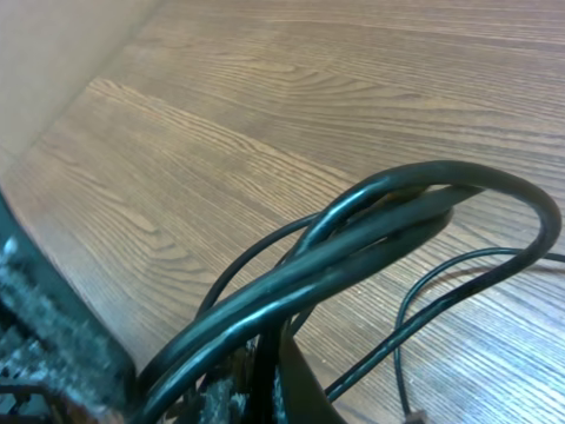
Need depth of the spot at pixel <307, 398> from the camera. Use cm. No need to be exact. Just the number.
6
Compare the depth of the spot at pixel <544, 404> and the spot at pixel <47, 111>. Which is farther?
spot at pixel <47, 111>
Checking: how far is the spot at pixel <26, 392> from my camera right now? Use cm. No need to be exact. Just the number.
38
Estimate depth: the spot at pixel <194, 250>. Use cm. No need to be exact. Just the number.
43
Of the spot at pixel <344, 349> and the spot at pixel <228, 214>, which has the smaller depth?
spot at pixel <344, 349>
The spot at pixel <194, 250> is how far from the spot at pixel <228, 214>? Use cm. No need to be exact. Just the number.
6
Distance of the spot at pixel <307, 398> relative to the spot at pixel <544, 404>? Use cm. No need to be exact. Just the number.
26
